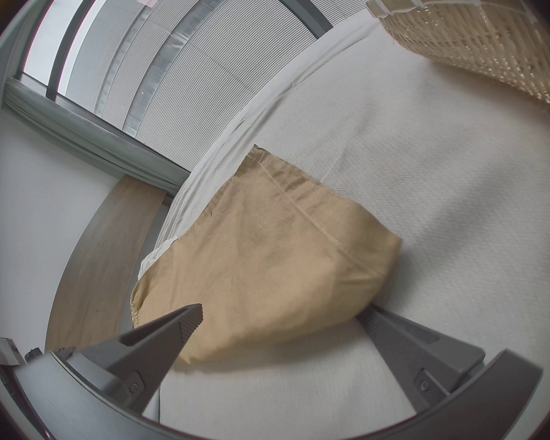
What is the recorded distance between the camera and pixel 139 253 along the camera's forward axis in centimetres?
83.3

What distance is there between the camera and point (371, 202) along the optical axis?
0.286 feet

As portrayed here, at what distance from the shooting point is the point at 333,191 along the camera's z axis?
10.8 centimetres

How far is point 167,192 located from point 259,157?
1.335 meters

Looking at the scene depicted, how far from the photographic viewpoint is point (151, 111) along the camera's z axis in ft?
2.849

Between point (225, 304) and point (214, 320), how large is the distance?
0.017 m

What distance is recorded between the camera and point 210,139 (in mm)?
1097

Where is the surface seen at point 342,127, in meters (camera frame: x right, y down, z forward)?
(0.062, -0.085, 0.134)

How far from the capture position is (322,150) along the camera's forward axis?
14.1 cm

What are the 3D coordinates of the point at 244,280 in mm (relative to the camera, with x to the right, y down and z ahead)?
(-22, 43, 111)

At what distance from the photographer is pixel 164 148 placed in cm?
107.8

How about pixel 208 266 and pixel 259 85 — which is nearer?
pixel 208 266

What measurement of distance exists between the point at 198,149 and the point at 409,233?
1366mm

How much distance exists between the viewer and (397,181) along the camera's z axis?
79 mm

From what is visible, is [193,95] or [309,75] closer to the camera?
[309,75]

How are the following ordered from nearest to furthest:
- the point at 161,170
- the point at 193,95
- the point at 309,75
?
the point at 309,75 → the point at 193,95 → the point at 161,170

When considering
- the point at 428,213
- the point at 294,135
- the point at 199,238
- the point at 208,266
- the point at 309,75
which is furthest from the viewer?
the point at 309,75

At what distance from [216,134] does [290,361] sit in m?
1.294

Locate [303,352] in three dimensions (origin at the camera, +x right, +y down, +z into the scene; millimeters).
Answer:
(17, 77, 79)

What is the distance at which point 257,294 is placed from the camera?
0.096m

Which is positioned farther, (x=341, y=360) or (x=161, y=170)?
(x=161, y=170)

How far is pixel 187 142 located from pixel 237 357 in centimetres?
135.4

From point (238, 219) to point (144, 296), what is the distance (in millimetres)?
320
